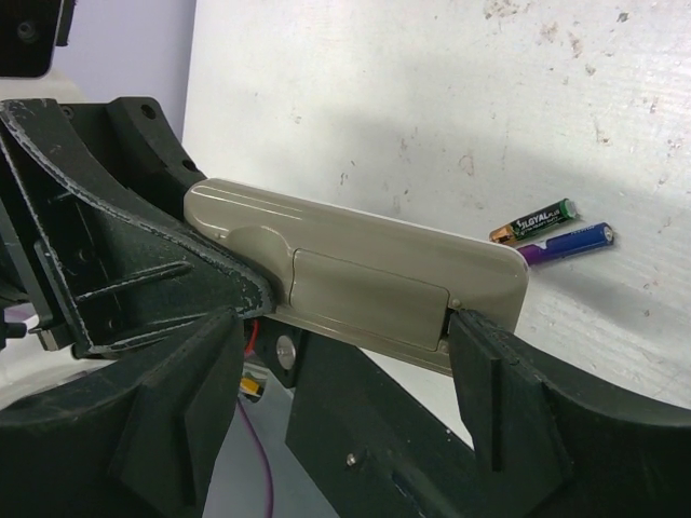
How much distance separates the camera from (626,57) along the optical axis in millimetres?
189

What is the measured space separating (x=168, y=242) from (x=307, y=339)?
230 millimetres

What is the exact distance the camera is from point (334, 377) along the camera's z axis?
361mm

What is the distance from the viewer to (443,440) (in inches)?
10.85

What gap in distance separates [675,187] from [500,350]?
126mm

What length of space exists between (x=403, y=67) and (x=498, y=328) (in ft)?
0.724

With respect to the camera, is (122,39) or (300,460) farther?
(122,39)

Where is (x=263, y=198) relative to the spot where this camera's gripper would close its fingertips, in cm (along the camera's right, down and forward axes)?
(-3.0, -4.0, 2.2)

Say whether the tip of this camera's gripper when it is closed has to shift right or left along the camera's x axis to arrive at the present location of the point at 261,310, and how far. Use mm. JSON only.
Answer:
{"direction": "left", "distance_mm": 30}

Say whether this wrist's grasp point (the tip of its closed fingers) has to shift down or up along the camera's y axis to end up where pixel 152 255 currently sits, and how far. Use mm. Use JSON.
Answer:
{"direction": "up", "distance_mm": 19}

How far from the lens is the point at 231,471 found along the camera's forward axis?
1.653ft

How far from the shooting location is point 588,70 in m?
0.202

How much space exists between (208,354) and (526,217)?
0.164 meters

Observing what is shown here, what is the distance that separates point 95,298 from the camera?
187 mm

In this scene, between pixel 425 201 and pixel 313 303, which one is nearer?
pixel 313 303

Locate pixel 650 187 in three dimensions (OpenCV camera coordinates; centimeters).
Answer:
(12.2, -2.9, 18.4)

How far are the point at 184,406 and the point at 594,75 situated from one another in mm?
207

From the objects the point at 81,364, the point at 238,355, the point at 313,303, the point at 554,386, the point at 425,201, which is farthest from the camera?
the point at 81,364

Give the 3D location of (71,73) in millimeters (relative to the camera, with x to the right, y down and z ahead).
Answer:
(-322, -218, 551)

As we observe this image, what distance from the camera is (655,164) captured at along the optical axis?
18.2 centimetres

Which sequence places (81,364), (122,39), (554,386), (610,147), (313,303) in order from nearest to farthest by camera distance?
(554,386) < (313,303) < (610,147) < (81,364) < (122,39)

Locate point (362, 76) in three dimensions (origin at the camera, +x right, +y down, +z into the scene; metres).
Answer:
(0.012, -0.128, 0.326)

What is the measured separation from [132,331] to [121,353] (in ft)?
0.038

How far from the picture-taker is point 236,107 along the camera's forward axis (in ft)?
1.606

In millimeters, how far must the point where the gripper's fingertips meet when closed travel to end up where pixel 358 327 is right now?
16

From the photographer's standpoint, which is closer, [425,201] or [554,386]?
[554,386]

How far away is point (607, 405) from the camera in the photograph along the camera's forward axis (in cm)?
7.2
